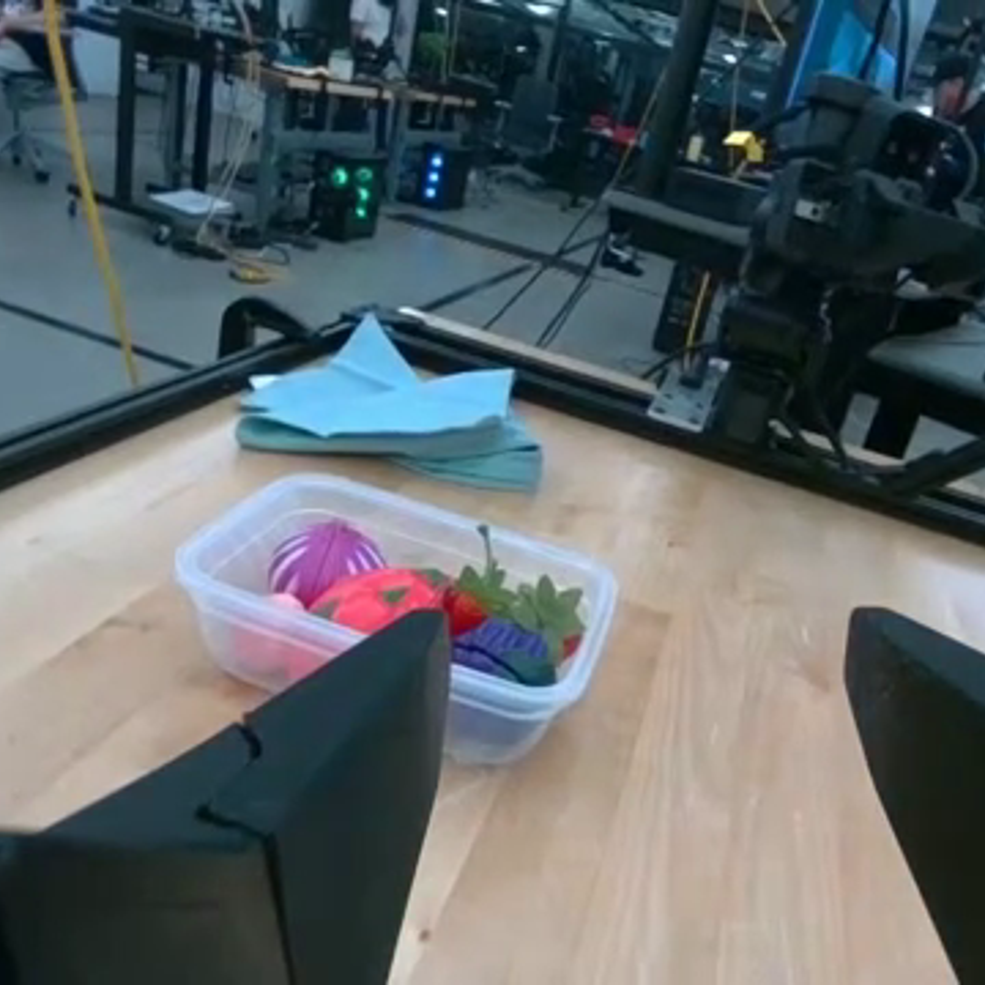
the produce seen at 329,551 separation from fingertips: 319 mm.
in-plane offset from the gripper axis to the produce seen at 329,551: Left: 124 mm, then down: 104 mm.
